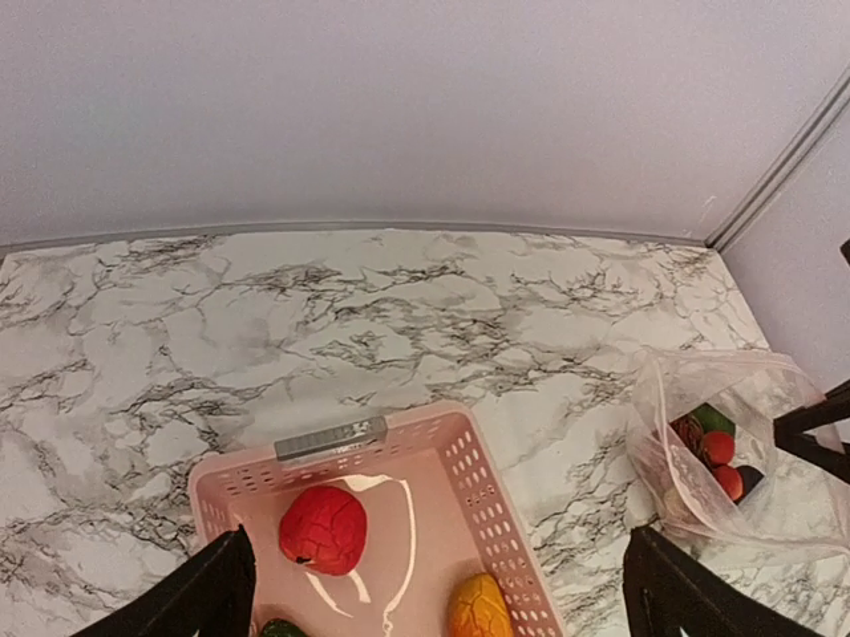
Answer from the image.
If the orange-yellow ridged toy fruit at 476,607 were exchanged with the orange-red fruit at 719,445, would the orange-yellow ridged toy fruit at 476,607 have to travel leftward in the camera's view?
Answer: No
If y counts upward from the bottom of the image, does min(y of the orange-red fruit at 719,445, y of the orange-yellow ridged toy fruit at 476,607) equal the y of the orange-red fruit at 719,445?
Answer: No
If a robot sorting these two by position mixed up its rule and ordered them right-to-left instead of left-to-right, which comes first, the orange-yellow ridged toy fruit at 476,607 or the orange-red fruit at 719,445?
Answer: The orange-red fruit
